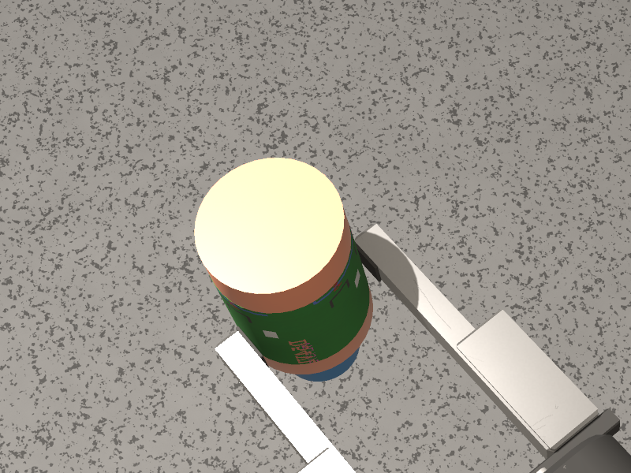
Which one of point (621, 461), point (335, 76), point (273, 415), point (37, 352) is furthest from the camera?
point (335, 76)

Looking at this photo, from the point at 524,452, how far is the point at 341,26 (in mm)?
542

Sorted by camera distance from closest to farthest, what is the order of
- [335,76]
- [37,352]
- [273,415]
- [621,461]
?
[621,461], [273,415], [37,352], [335,76]

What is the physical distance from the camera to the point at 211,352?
5.025 ft

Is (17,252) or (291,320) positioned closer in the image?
(291,320)

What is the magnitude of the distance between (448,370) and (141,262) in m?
0.345

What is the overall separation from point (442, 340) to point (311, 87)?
120.4 centimetres

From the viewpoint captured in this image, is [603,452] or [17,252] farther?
[17,252]

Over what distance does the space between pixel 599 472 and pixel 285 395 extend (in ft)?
0.345

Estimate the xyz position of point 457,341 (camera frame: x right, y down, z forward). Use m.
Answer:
(0.046, 0.034, 0.481)

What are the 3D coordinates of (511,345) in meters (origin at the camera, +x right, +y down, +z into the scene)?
(0.063, 0.035, 0.476)

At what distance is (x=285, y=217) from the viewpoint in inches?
18.18

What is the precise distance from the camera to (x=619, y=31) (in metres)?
1.709

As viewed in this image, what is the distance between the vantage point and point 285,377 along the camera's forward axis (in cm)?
152.1

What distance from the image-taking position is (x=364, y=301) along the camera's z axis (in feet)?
1.639

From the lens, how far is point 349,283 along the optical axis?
476 millimetres

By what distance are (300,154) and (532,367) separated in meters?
1.173

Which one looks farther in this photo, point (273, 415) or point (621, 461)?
point (273, 415)

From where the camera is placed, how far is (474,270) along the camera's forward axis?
157.6 centimetres

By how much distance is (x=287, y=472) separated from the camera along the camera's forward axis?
58.17 inches

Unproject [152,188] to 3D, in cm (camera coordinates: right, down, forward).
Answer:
(-17.8, -5.2, 161.3)

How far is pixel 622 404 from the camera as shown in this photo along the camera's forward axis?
151.3 centimetres

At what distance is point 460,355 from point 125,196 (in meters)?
1.161
